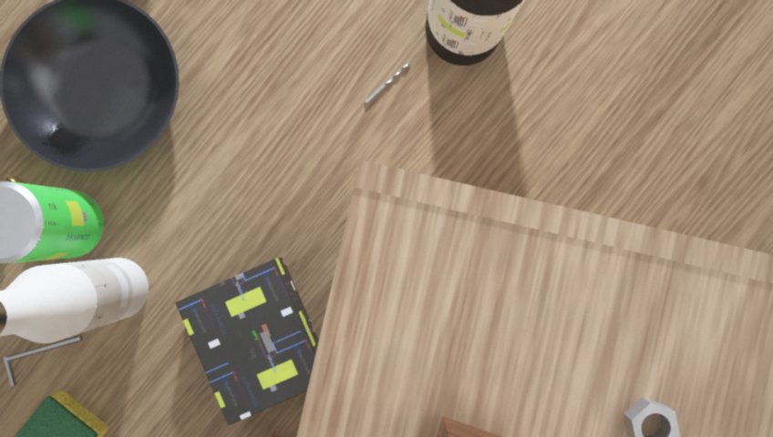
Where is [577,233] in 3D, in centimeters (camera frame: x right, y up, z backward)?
(8.7, -0.7, -29.7)

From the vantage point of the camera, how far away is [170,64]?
619mm

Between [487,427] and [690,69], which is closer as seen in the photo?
[487,427]

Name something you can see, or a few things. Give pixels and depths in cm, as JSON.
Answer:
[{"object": "box", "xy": [252, 339], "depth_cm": 59.5}]

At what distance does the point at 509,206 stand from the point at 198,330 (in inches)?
15.31

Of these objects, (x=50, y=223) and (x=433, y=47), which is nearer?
(x=50, y=223)

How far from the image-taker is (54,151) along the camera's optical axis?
618mm

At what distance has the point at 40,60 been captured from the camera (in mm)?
631

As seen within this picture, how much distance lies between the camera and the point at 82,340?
643 millimetres

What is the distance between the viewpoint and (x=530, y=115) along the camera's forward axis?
647mm

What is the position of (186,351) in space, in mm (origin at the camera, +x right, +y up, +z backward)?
(-196, -131, -642)

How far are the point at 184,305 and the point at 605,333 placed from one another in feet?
1.352

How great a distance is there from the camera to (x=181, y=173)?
646 mm

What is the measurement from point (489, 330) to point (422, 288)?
36mm

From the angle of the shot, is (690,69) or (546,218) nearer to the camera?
(546,218)

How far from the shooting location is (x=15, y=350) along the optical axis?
642 millimetres

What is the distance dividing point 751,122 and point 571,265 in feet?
1.509

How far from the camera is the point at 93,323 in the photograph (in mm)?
538
